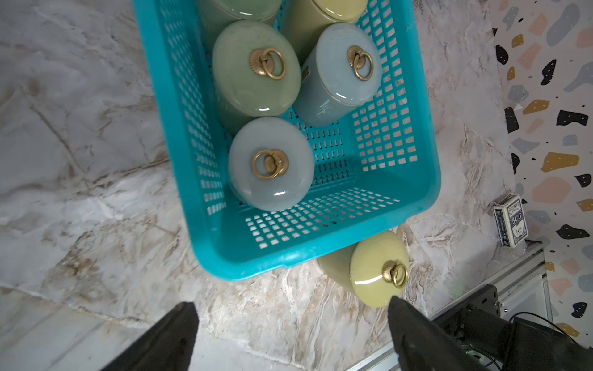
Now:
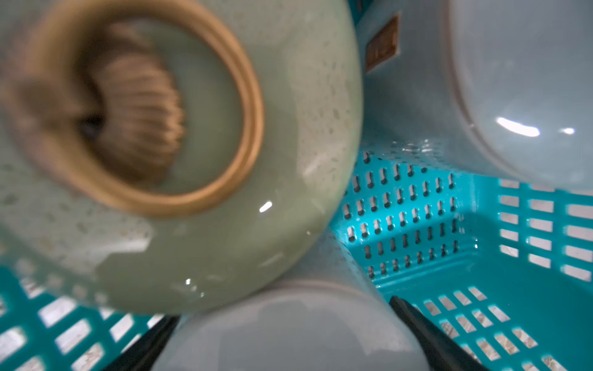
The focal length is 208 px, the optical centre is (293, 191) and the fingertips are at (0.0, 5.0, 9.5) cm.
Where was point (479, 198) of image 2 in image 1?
[352, 149]
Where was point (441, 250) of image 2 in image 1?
[341, 174]
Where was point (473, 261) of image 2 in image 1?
[355, 180]
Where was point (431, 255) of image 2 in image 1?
[337, 176]
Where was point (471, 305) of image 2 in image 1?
[360, 193]
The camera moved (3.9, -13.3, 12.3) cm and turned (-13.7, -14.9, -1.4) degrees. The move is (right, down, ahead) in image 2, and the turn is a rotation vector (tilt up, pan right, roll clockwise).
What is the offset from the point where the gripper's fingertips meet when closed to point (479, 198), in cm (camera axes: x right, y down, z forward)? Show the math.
Same point in image 1: (352, 149)
Lens distortion: small
Corrected for the turn = (352, 149) rotated by (13.7, 14.9, 1.4) degrees = (428, 86)
Parallax in y = 86 − 198 = -112 px
Pixels from centre = 86 − 191 = -105 px
Depth = (focal length × move down − pixels from centre × move ahead) ÷ parallax = (208 × (-13.3) − (-105) × 12.3) ÷ (-112) = (-2766.4 − (-1291.5)) ÷ (-112) = -1474.9 ÷ (-112) = 13.2 cm
Right of the camera = (x − centre x) × depth ÷ focal length = (479 − 293) × 13.2 ÷ 208 = 11.8 cm
Down from the camera = (y − centre y) × depth ÷ focal length = (198 − 191) × 13.2 ÷ 208 = 0.4 cm
Offset = (right, down, depth) − fingertips = (11.8, 0.4, 13.2) − (0.0, 5.0, 9.5) = (11.8, -4.6, 3.7) cm
If I closed now, would that point be between the fingertips? no
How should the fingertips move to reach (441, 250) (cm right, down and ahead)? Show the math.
Same point in image 1: (341, 174)
Lens distortion: small
Corrected for the turn = (341, 174) rotated by (13.7, 14.9, 1.4) degrees = (409, 119)
Parallax in y = 119 − 250 = -131 px
Pixels from centre = 119 − 191 = -72 px
Depth = (focal length × move down − pixels from centre × move ahead) ÷ parallax = (208 × (-13.3) − (-72) × 12.3) ÷ (-131) = (-2766.4 − (-885.6)) ÷ (-131) = -1880.8 ÷ (-131) = 14.4 cm
Right of the camera ≈ 10.3 cm
Down from the camera ≈ 3.8 cm
Offset = (right, down, depth) − fingertips = (10.3, 3.8, 14.4) − (0.0, 5.0, 9.5) = (10.3, -1.2, 4.9) cm
If I closed now, would that point be between the fingertips? no
